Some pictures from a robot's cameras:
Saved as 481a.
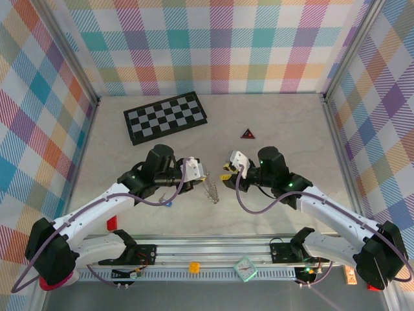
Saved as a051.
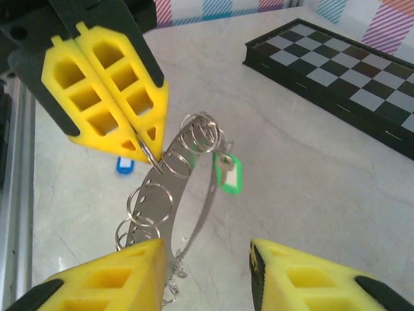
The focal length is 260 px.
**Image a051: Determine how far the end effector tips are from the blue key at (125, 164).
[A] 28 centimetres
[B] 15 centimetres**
A

